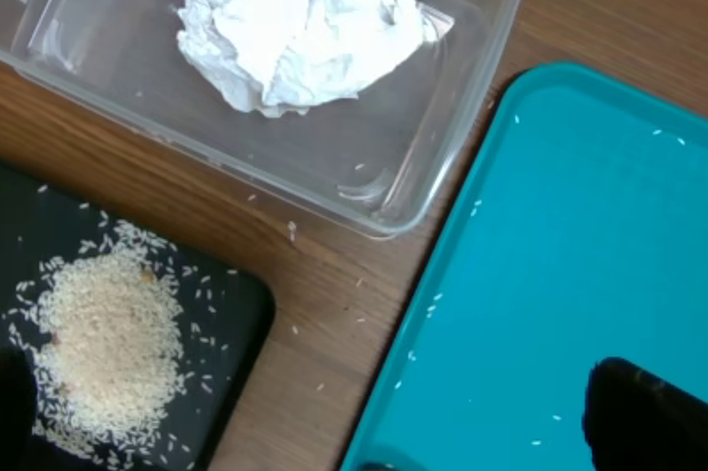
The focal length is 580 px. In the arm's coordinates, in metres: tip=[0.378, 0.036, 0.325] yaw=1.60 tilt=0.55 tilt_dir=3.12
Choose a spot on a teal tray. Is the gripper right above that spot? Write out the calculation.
Teal tray: at (653, 245)
Where the gripper would land: (297, 262)
Offset right in the image ≈ 0.261 m
Offset up in the image ≈ 0.013 m
Image right, in the arm's axes = (cos(yaw), sin(yaw)) = (cos(1.60), sin(1.60)) = (-0.029, 1.000)
Image up, in the arm's axes = (-sin(yaw), cos(yaw)) = (-1.000, -0.029)
Move = offset right · image right + offset up · image up = 0.261 · (-0.029, 1.000) + 0.013 · (-1.000, -0.029) = (-0.021, 0.261) m
New position = tip + move = (0.378, 0.036) + (-0.021, 0.261) = (0.357, 0.297) m
Distance to move = √((-0.021)² + 0.261²) = 0.262 m
Lined up (within 0.02 m)? 0.262 ≥ 0.02, so no
